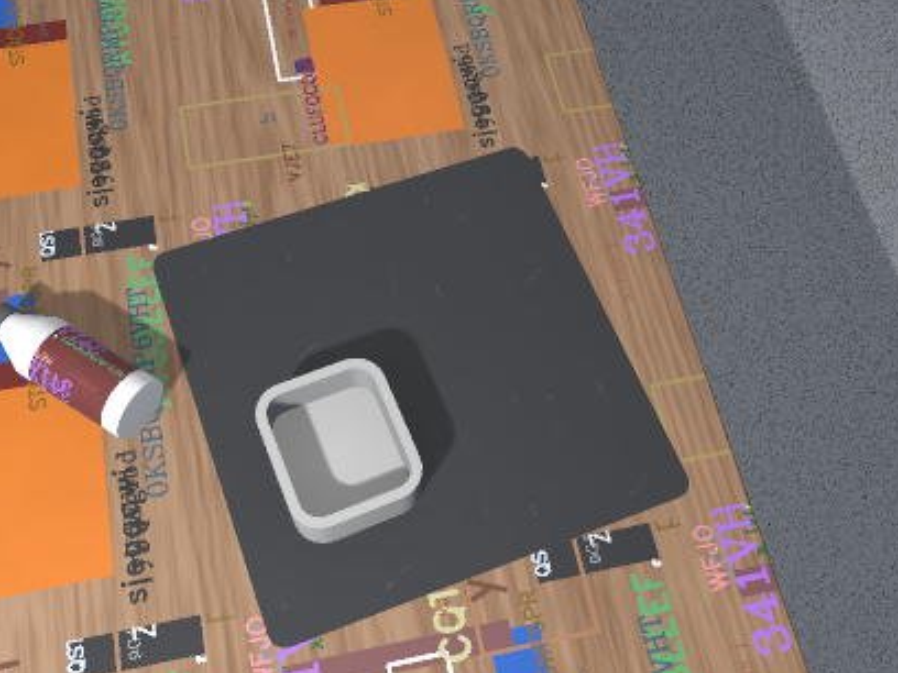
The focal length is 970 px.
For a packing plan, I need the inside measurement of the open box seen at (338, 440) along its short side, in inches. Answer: 3.3 inches
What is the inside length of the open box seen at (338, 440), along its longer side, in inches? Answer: 3.9 inches
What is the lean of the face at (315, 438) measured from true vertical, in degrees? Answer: 90°
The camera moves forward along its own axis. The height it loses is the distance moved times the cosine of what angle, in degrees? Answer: 25°
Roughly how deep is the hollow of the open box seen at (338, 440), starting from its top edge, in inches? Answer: 1.5 inches
